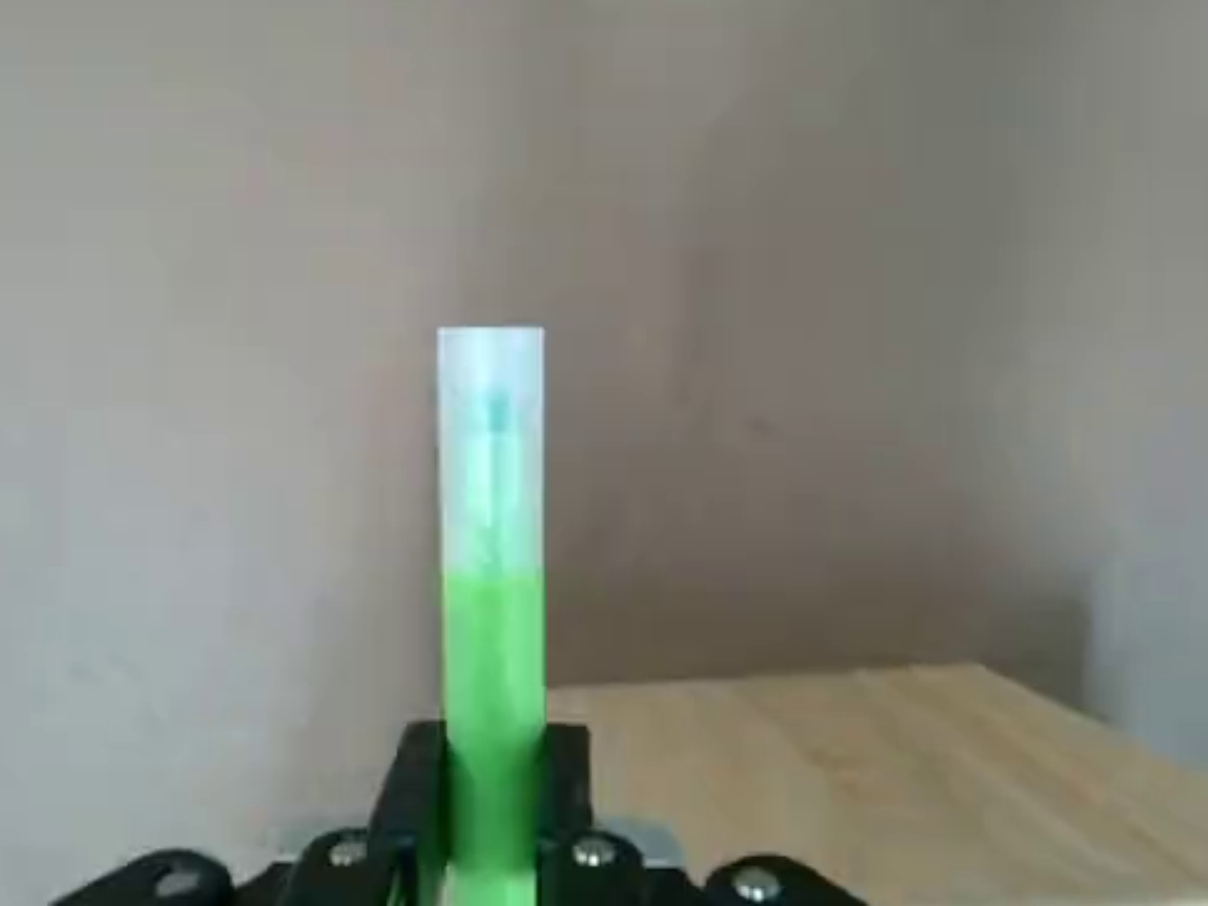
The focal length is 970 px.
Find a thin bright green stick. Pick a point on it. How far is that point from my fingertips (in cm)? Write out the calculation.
Where the fingertips would meet: at (499, 774), depth ~ 15.6 cm
Thin bright green stick: at (492, 620), depth ~ 14.3 cm
Forward = object depth - fingertip depth = 14.3 - 15.6 = -1.3 cm
Right of the fingertips ~ 0.0 cm
Down from the fingertips ~ -2.7 cm
Total distance = sqrt(forward**2 + right**2 + down**2) = sqrt((-1.3)**2 + 0.0**2 + (-2.7)**2) = 3.0 cm
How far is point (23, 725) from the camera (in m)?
0.408
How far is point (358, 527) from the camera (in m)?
0.420
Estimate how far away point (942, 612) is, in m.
0.458
